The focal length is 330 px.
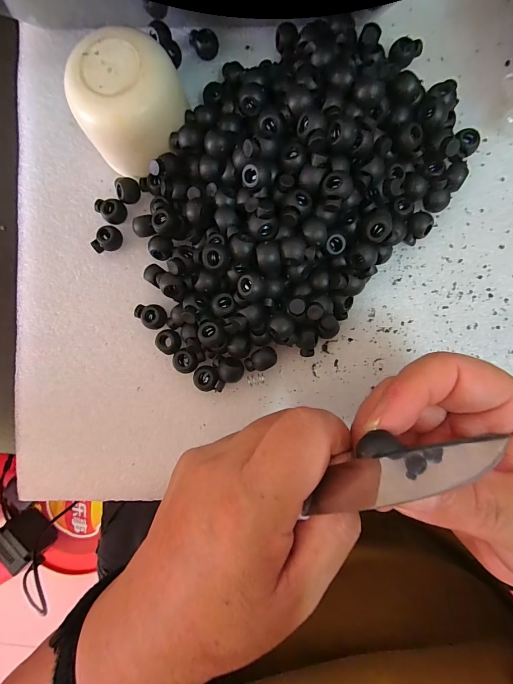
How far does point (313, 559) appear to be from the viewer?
120 millimetres

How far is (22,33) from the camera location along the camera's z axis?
23.3 cm

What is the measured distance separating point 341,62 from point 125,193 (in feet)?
0.49

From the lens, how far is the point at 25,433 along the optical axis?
22.0 centimetres

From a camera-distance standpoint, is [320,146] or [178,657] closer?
[178,657]

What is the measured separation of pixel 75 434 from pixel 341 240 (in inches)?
8.15

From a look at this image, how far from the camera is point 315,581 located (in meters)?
0.12

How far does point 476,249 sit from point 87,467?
0.29 metres

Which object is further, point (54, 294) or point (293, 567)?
point (54, 294)

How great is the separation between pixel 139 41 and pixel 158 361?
0.582 feet

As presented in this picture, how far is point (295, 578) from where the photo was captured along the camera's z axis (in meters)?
0.12

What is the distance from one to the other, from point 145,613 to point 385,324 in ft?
0.62

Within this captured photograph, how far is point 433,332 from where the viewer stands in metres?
0.20

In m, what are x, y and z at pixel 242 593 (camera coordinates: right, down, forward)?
(-0.005, 0.085, 0.111)

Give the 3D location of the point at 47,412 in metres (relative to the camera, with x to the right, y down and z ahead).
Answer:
(-0.139, 0.047, 0.218)

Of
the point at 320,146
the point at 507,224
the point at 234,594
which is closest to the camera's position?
the point at 234,594

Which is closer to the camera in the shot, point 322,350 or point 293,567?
point 293,567

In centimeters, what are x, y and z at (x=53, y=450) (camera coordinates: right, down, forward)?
(-13.5, 7.2, 21.8)

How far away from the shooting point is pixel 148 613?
12.8cm

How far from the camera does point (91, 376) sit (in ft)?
0.71

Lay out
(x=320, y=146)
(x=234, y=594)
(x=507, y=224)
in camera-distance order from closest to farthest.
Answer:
(x=234, y=594)
(x=320, y=146)
(x=507, y=224)

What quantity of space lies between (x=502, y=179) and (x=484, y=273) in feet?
0.21

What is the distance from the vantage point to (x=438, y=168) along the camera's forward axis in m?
0.20
